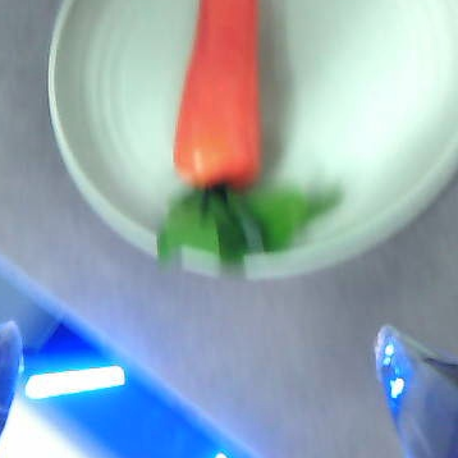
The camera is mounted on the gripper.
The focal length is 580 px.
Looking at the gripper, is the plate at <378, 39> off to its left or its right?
right
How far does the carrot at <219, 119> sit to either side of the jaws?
right 0.8 cm
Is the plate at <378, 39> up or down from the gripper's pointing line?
up
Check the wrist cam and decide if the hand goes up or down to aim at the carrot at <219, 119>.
up
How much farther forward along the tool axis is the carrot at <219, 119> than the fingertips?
approximately 13.4 cm
